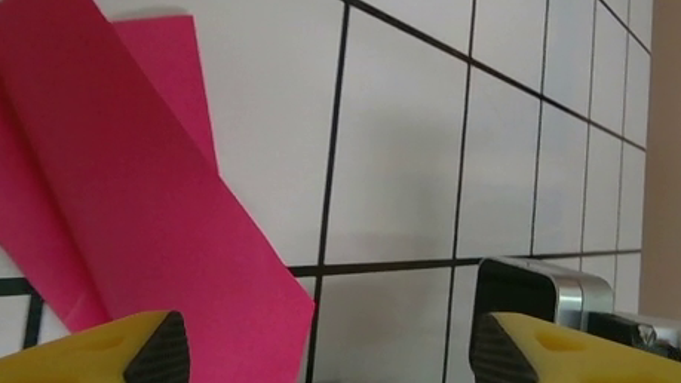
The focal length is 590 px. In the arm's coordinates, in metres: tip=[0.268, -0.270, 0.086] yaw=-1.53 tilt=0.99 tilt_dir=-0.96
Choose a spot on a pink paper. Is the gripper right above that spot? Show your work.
Pink paper: at (166, 239)
Spot straight below the gripper: (92, 270)
Error right in the picture ≈ 0.016 m
Error up in the picture ≈ 0.006 m
Picture right, in the arm's axes = (cos(yaw), sin(yaw)) = (cos(-1.53), sin(-1.53)) = (0.041, -0.999)
Picture up, in the arm's axes = (-sin(yaw), cos(yaw)) = (0.999, 0.041)
Move = error right * picture right + error up * picture up = 0.016 * (0.041, -0.999) + 0.006 * (0.999, 0.041) = (0.007, -0.016) m
Target = tip + move = (0.268, -0.270) + (0.007, -0.016) = (0.275, -0.286) m
Distance to move = sqrt(0.007^2 + (-0.016)^2) = 0.017 m
Lined up (within 0.02 m)? 0.017 < 0.02, so yes
